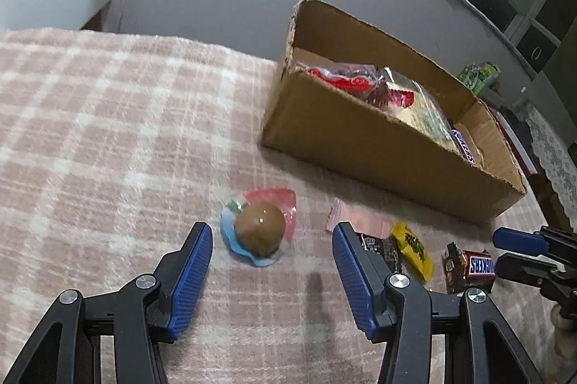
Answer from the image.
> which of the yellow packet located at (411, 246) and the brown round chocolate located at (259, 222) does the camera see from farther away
The yellow packet.
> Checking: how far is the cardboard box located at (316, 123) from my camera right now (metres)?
0.161 m.
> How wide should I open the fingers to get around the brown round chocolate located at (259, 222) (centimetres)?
2.6 cm.
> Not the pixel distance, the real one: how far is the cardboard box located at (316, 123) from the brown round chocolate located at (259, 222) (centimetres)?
6.7 cm.
